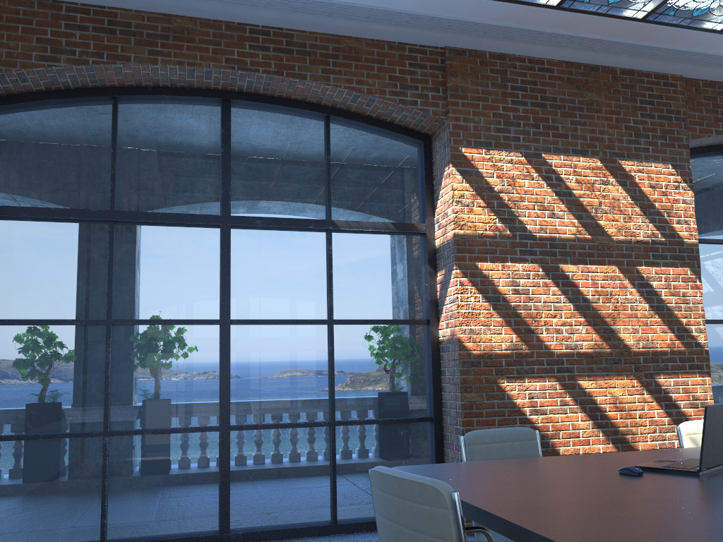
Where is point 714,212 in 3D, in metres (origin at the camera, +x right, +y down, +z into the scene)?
(3.64, -0.86, 6.44)

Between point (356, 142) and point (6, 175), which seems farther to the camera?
point (356, 142)

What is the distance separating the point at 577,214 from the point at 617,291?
0.76 meters

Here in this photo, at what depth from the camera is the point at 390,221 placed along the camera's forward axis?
5.49 meters

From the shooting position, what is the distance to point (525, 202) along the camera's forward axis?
17.4 ft

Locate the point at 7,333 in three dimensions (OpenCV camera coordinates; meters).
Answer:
(-2.60, 0.27, 4.59)

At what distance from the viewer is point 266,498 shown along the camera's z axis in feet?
16.1

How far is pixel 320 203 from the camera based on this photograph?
534 cm

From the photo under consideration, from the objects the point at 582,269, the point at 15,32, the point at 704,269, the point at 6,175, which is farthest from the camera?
the point at 704,269

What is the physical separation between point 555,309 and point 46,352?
402cm

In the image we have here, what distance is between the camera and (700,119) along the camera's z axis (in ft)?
19.6

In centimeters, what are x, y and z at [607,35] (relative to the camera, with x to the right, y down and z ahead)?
(205, -217, 521)

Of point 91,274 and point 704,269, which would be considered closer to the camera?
point 91,274

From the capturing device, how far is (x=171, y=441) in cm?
479

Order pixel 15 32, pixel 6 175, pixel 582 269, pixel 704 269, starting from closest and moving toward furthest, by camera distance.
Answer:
1. pixel 15 32
2. pixel 6 175
3. pixel 582 269
4. pixel 704 269

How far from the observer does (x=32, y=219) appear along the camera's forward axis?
4728 millimetres

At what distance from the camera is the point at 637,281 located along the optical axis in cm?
551

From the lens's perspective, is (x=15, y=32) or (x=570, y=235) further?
(x=570, y=235)

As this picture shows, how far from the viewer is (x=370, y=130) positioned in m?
5.55

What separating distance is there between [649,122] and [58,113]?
5093 mm

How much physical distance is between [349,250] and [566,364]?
80.8 inches

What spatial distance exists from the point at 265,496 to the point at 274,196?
95.8 inches

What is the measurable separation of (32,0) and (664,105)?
5376 mm
